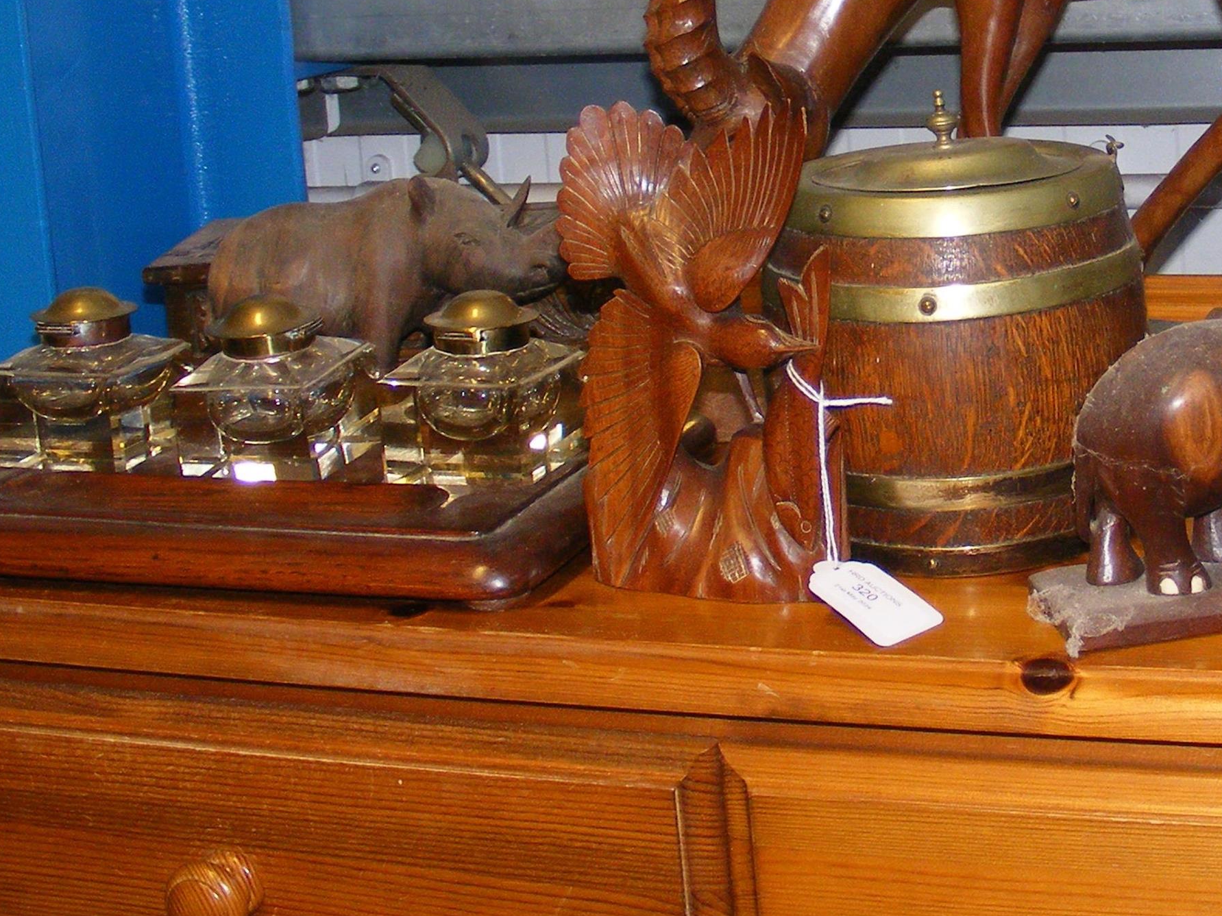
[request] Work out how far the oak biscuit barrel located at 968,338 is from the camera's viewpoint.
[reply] 1103 mm
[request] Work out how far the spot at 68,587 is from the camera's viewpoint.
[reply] 1182 mm
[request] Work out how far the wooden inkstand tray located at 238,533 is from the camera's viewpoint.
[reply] 1163 mm
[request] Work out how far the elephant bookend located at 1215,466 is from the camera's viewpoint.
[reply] 1051 mm
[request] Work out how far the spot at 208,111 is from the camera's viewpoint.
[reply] 1640 mm
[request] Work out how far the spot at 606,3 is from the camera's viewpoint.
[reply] 1599 mm
